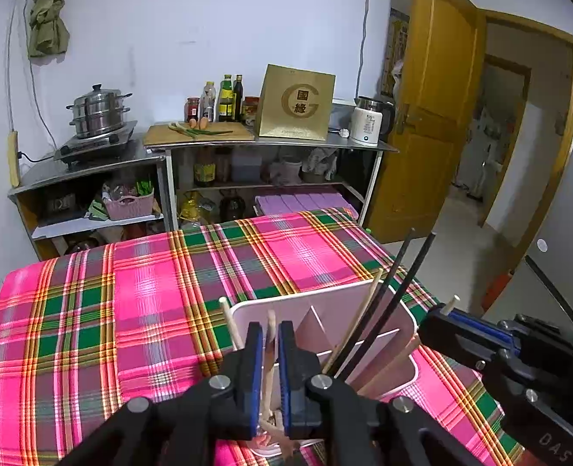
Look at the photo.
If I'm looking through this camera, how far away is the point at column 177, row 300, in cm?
34.9 cm
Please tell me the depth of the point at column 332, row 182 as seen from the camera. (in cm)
159.1 cm
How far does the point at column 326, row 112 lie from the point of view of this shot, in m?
1.052 m
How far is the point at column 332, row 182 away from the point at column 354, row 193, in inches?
6.4 in
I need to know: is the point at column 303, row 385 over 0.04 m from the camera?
Yep
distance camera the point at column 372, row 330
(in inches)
6.1 in
